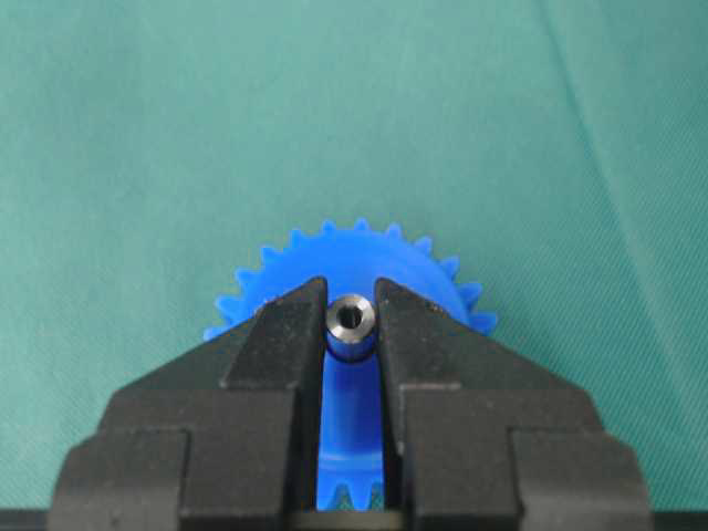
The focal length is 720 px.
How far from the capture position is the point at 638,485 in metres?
0.080

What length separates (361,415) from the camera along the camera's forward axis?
165mm

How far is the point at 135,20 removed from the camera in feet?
0.878

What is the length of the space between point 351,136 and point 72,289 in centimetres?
10.4

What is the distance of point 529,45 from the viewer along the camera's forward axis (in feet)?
0.858

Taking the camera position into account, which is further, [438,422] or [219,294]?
[219,294]

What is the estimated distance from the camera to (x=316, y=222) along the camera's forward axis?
9.23 inches

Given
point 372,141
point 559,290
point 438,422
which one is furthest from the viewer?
point 372,141

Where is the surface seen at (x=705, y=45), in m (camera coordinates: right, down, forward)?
(0.129, -0.084, 0.260)

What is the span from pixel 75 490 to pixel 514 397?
0.054 meters

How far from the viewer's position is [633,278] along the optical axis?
22.5cm

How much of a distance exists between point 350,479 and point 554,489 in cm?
10.0

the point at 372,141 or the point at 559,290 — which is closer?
the point at 559,290

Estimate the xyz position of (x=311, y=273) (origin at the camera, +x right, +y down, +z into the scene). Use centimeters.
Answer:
(-1.0, -0.1, 18.1)

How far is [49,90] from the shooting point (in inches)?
10.06

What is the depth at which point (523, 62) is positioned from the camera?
25.9 centimetres

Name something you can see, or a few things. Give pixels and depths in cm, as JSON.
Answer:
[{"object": "shaft", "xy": [351, 320], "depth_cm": 15.1}, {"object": "gear", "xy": [356, 257], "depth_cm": 18.2}]
